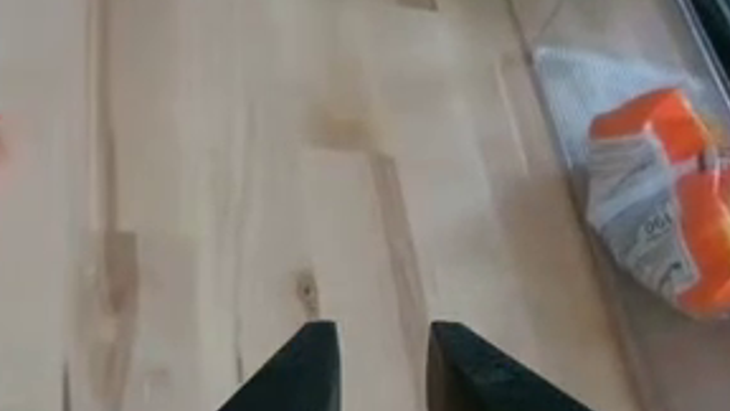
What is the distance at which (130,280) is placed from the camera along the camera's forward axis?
0.272 meters

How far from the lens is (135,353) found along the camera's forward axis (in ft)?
0.847

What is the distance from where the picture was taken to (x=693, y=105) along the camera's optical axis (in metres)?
0.338

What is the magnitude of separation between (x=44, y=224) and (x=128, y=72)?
79 mm

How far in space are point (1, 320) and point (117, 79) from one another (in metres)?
0.110

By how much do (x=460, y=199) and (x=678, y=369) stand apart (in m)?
0.107

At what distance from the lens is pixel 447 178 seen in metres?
0.357

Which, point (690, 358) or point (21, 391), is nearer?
point (21, 391)

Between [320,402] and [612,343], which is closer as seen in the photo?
[320,402]

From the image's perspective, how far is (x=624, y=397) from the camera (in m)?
0.327

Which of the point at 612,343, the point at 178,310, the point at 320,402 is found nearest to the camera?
the point at 320,402

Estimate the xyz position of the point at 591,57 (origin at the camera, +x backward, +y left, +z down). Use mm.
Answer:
(-390, -104, -68)

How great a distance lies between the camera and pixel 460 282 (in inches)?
12.87

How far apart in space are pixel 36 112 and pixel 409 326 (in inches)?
6.14

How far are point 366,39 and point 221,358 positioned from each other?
0.180 meters

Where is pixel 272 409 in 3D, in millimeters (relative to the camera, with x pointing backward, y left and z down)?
(-78, 9, 19)

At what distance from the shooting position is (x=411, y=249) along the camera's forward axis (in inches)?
12.87

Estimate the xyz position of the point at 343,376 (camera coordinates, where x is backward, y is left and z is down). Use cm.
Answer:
(-28.3, 0.8, 5.9)

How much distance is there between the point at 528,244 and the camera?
1.159ft

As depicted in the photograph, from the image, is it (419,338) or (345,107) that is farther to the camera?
(345,107)

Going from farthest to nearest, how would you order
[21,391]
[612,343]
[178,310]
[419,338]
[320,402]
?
[612,343], [419,338], [178,310], [21,391], [320,402]

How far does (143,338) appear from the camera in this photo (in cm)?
26.2

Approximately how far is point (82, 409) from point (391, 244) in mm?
134
